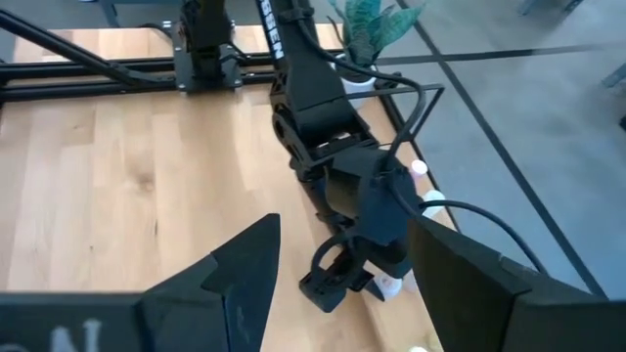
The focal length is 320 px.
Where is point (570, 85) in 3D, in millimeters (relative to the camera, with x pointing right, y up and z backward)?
(2071, 692, -2496)

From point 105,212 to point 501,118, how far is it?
2347 mm

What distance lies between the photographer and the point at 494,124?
2.10 m

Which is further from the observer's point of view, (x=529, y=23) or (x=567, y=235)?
(x=529, y=23)

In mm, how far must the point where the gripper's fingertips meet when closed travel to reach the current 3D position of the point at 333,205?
185

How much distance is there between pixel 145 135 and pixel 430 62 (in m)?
2.24

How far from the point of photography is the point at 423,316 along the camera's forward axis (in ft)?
1.48

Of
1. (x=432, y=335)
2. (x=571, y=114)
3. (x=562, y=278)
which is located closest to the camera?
(x=432, y=335)

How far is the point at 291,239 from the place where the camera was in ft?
1.72

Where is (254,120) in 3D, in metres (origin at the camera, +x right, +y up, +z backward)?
(-0.114, 0.104, -0.637)

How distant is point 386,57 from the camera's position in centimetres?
225.2

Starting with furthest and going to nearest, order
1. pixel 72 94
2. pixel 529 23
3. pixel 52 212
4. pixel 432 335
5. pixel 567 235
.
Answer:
1. pixel 529 23
2. pixel 567 235
3. pixel 72 94
4. pixel 52 212
5. pixel 432 335

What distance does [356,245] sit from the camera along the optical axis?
13.17 inches

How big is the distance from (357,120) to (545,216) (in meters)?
1.97

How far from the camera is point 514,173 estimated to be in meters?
1.90

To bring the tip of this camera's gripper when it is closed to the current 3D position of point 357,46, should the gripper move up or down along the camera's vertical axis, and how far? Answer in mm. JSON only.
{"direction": "up", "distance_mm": 246}

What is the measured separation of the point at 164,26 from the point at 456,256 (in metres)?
0.81

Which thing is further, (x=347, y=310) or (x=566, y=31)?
(x=566, y=31)

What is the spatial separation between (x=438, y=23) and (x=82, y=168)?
2812 mm

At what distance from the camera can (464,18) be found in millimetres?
2734

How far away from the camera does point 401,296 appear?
0.46 m

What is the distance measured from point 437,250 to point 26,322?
0.267 feet

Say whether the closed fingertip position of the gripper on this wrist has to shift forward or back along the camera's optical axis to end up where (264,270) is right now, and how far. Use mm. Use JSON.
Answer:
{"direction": "back", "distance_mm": 26}

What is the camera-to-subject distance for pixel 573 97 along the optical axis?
242.4 cm

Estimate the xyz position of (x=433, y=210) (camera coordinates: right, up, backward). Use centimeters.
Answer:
(19.2, -6.0, -49.4)

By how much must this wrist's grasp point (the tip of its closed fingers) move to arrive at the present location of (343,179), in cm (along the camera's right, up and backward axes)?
(1.8, 1.2, -16.6)
